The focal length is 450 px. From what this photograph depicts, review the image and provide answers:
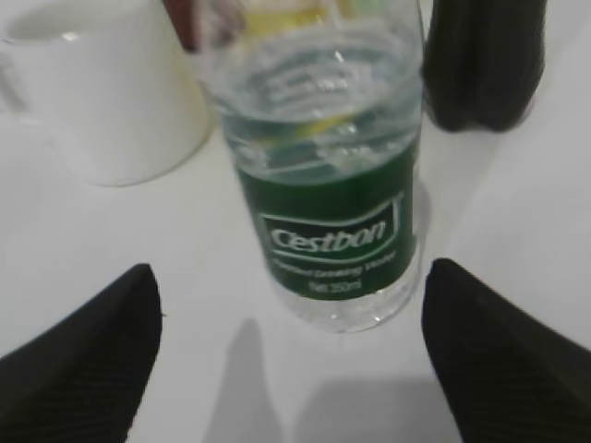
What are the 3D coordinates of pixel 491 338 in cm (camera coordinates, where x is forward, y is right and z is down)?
(8.7, 3.7, 2.6)

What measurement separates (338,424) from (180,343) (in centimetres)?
6.1

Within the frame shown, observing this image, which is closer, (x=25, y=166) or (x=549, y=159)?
(x=549, y=159)

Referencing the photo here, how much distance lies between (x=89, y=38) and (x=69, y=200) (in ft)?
0.257

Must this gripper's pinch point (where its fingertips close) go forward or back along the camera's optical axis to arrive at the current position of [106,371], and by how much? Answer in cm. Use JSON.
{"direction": "back", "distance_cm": 3.1}

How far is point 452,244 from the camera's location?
0.533ft

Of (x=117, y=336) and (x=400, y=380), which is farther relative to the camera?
(x=400, y=380)

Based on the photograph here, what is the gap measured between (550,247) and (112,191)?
0.193 meters

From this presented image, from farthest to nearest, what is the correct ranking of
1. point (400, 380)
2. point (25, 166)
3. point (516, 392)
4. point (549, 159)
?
point (25, 166)
point (549, 159)
point (400, 380)
point (516, 392)

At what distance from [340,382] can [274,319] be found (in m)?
0.032

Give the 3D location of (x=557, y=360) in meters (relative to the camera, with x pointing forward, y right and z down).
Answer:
(0.076, 0.043, 0.026)

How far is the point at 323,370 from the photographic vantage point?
0.140 m

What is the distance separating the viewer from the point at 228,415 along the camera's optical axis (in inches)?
5.35

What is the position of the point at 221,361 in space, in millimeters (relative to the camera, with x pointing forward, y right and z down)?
(149, -25, 51)

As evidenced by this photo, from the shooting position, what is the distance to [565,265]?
0.149 metres

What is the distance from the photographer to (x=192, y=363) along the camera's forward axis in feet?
0.495

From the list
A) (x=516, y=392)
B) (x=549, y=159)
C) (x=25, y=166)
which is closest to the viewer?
(x=516, y=392)

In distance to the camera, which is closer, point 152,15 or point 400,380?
point 400,380

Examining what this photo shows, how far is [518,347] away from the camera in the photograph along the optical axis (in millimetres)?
80

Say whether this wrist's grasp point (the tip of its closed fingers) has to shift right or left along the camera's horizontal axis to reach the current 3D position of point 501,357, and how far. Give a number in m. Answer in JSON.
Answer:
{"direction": "right", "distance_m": 0.038}

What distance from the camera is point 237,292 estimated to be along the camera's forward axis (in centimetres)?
16.8

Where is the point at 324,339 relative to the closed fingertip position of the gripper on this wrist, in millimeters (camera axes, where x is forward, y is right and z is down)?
(26, 10, 18)

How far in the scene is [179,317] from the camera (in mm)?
165

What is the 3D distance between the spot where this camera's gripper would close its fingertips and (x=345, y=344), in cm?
3.4

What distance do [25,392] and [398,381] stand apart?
0.322 ft

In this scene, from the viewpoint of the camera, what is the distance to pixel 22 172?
9.95 inches

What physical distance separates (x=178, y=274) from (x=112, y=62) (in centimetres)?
10.8
